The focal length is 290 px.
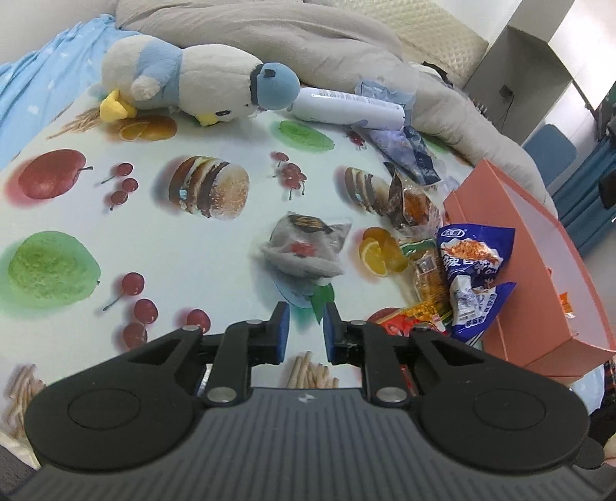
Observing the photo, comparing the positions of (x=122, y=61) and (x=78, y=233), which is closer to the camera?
(x=78, y=233)

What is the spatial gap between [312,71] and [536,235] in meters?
0.623

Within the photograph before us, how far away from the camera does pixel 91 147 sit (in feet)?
0.825

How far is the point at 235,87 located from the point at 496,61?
7.069 ft

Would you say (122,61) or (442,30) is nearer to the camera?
(122,61)

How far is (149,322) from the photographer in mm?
177

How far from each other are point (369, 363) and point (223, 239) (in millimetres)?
206

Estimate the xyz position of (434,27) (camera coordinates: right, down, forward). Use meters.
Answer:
(0.823, -1.391, 1.350)

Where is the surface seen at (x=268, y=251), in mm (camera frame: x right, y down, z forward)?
(-33, 7, 244)

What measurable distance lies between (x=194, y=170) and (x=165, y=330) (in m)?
0.186

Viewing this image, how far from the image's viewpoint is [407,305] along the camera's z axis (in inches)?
11.59

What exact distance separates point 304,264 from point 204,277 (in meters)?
0.083

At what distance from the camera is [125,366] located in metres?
0.062

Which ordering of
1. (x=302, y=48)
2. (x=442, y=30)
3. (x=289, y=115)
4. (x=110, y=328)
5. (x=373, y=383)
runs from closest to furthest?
(x=373, y=383) → (x=110, y=328) → (x=289, y=115) → (x=302, y=48) → (x=442, y=30)

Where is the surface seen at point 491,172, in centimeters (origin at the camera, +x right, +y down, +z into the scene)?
(29.3, -11.1, 38.4)

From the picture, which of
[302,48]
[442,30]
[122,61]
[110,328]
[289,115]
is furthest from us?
[442,30]

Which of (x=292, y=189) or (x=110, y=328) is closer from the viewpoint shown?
(x=110, y=328)

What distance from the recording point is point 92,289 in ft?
0.555

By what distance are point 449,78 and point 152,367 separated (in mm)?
2174

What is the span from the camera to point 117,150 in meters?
0.266

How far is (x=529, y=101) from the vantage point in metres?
1.419

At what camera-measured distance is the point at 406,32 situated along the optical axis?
55.25 inches

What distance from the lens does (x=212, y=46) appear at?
0.933ft
